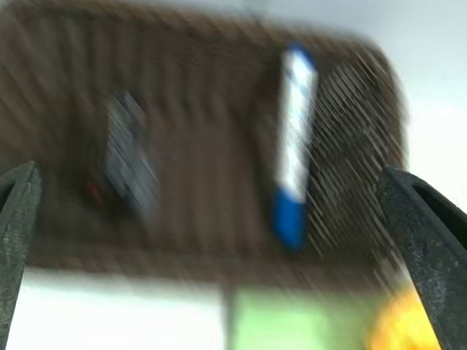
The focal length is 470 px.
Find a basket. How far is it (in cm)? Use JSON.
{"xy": [366, 110], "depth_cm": 35.2}
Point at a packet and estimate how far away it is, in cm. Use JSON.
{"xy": [129, 157], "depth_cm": 39.7}
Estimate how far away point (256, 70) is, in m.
0.380
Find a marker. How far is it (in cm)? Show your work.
Position in the image: (295, 140)
Edges: (288, 248), (301, 46)
Apparent span = √((301 - 288)² + (248 - 46)²) = 202 px
Actual span ≈ 16.0 cm
Distance = focal length · actual span / apparent span = 470 · 16.0 / 202 = 37.2 cm
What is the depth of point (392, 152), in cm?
32.7
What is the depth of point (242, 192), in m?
0.403
